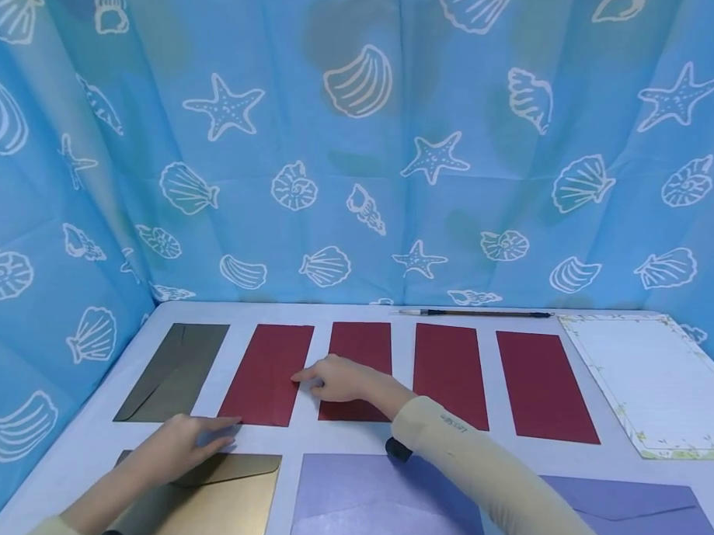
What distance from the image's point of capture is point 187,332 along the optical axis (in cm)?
71.2

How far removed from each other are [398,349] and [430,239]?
0.219 m

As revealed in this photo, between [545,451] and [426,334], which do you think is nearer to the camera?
[545,451]

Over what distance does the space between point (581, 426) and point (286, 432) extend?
41.6cm

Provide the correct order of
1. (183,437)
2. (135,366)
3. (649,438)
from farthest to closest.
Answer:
(135,366) → (649,438) → (183,437)

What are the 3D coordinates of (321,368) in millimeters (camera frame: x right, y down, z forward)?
(-50, 159, 543)

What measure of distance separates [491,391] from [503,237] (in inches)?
10.96

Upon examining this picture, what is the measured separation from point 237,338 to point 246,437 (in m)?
0.212

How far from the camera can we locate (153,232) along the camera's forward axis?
0.688m

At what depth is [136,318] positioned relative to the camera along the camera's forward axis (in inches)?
27.68

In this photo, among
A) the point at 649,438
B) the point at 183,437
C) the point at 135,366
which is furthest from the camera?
the point at 135,366

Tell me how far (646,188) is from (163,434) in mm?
786

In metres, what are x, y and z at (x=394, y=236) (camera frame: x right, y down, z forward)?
(0.066, -0.059, 0.663)

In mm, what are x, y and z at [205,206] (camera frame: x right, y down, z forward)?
(-246, -110, 630)

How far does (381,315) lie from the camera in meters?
0.742

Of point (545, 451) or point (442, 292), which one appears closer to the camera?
point (545, 451)

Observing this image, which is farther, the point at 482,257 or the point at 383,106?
the point at 482,257

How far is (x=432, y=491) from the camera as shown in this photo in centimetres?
47.1

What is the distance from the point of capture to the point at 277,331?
0.713m

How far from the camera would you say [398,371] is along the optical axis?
624 mm

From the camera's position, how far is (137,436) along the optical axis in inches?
21.82

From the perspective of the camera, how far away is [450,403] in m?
0.574

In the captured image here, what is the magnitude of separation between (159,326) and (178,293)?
0.275 ft
